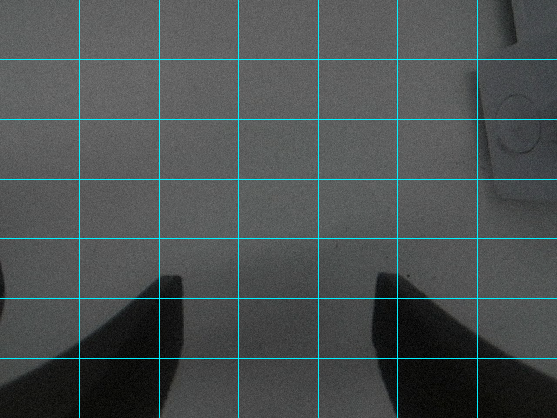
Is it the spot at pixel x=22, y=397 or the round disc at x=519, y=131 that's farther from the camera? round disc at x=519, y=131
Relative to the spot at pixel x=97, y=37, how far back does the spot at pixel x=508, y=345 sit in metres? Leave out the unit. 0.073
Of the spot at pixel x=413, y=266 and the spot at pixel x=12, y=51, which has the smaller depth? spot at pixel x=12, y=51
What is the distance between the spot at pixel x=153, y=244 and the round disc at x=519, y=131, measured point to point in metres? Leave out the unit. 0.229
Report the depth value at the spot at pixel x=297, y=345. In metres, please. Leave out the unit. 0.286
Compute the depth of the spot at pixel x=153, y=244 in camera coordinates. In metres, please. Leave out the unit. 0.262
